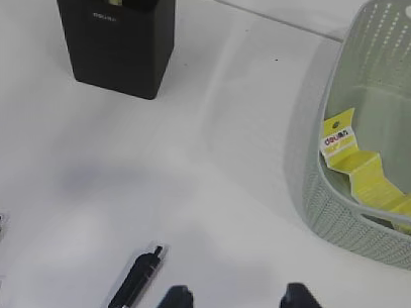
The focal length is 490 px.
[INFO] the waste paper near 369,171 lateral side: right
